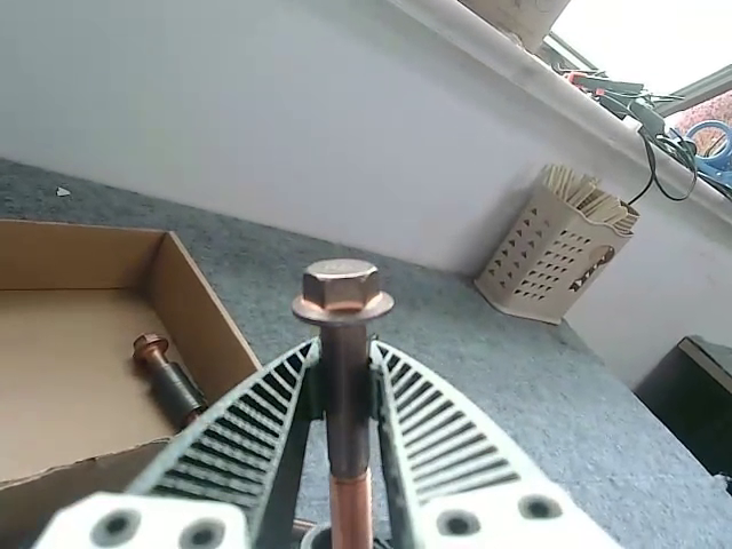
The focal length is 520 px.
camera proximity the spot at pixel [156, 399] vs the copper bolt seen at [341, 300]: The copper bolt seen at [341, 300].
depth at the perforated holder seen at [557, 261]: 67.6 centimeters.
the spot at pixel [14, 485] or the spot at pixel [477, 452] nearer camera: The spot at pixel [477, 452].
